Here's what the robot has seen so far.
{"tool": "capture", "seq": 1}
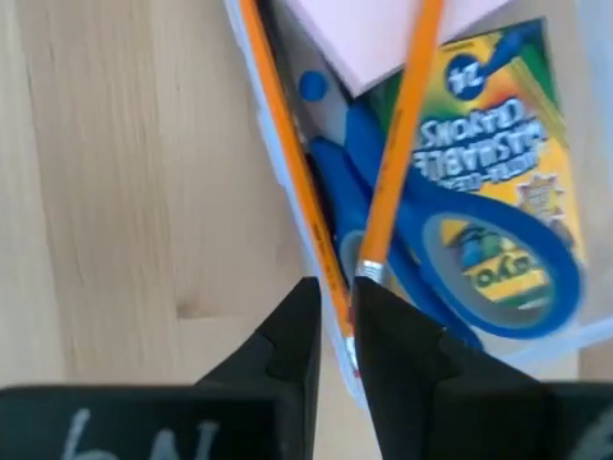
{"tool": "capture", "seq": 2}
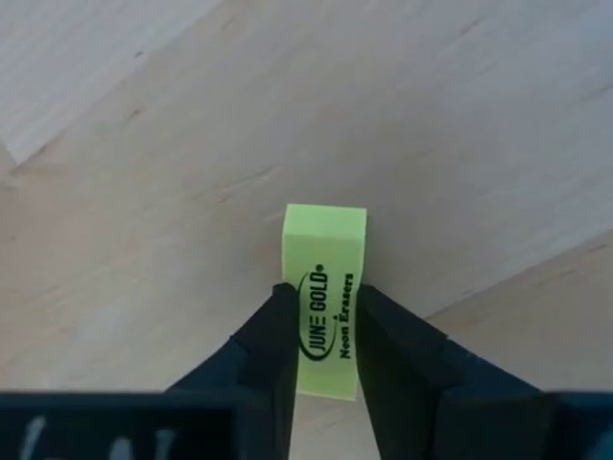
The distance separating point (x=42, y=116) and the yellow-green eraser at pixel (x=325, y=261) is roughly 8.8 cm.
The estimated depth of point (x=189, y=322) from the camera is 11.9 cm.
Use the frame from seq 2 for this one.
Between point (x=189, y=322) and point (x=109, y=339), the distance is 2.8 cm.
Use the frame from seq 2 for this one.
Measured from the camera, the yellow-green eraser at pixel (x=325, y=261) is 10.1 cm away.
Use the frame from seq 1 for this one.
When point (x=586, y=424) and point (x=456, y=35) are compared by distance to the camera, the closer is point (x=586, y=424).
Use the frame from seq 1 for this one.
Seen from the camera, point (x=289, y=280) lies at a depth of 17.3 cm.
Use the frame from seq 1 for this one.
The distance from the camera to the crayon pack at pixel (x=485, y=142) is 14.4 cm.
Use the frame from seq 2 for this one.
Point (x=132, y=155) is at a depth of 11.2 cm.
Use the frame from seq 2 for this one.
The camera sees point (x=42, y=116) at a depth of 11.3 cm.
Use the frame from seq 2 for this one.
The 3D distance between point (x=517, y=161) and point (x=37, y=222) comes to 13.2 cm.
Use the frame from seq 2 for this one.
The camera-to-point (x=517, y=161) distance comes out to 9.9 cm.
